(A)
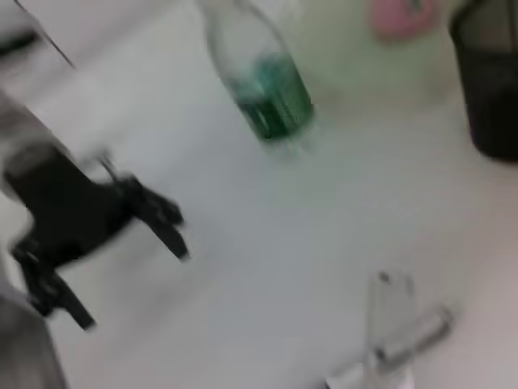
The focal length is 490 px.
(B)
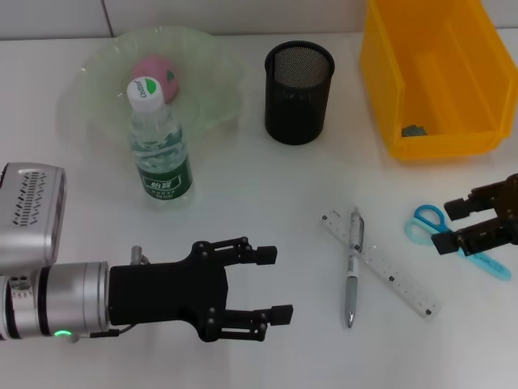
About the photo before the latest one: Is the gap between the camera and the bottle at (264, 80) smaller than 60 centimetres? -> yep
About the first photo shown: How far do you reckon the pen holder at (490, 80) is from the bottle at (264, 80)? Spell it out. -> sixteen centimetres
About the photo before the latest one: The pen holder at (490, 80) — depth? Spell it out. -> thirty centimetres
